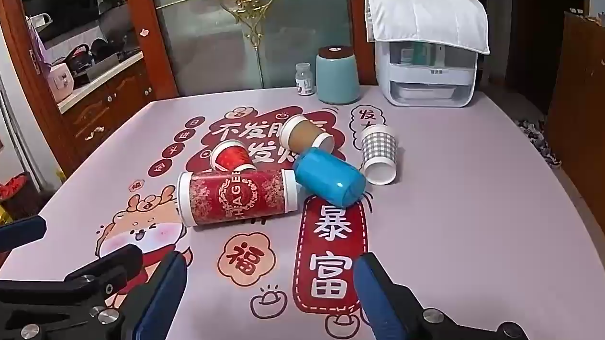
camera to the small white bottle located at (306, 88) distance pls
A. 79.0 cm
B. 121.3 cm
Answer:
A.
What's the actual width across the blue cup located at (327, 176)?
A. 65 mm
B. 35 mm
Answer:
A.
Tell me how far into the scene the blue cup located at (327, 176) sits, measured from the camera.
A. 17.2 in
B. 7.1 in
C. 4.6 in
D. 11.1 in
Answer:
A.
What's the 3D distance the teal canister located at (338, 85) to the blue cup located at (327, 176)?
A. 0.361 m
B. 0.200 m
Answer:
A.
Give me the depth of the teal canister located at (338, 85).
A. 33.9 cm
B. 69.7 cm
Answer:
B.
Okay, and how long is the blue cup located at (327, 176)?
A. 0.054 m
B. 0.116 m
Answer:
B.
